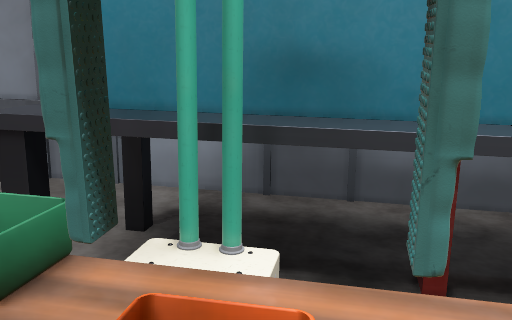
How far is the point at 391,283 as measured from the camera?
2188 millimetres

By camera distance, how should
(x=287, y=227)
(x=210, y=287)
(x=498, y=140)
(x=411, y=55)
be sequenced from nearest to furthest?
1. (x=210, y=287)
2. (x=498, y=140)
3. (x=411, y=55)
4. (x=287, y=227)

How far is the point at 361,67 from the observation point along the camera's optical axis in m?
1.642

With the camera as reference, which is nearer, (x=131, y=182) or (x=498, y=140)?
(x=498, y=140)

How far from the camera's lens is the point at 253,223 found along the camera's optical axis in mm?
2936

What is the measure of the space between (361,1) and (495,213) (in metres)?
2.217

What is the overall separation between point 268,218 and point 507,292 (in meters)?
1.399

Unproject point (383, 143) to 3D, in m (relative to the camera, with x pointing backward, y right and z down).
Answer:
(-1.435, 0.384, -0.050)

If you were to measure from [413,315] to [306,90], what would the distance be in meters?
1.428

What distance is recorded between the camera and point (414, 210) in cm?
17.8

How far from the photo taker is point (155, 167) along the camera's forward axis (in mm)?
3705

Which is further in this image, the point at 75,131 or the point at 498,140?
the point at 498,140

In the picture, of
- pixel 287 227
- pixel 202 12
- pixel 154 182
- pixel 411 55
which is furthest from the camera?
pixel 154 182

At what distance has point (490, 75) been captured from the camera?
1562mm

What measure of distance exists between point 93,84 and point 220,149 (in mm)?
3373

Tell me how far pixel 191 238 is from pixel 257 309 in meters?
1.257

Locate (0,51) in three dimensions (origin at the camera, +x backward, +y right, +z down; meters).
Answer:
(-3.780, -2.027, -0.861)

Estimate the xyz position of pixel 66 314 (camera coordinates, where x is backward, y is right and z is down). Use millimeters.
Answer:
(-311, -124, 101)

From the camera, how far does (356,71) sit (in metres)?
1.648

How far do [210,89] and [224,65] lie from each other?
0.429 meters

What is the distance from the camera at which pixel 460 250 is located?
257.4 centimetres

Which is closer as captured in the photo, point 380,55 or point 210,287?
point 210,287

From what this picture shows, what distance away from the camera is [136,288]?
0.347 metres
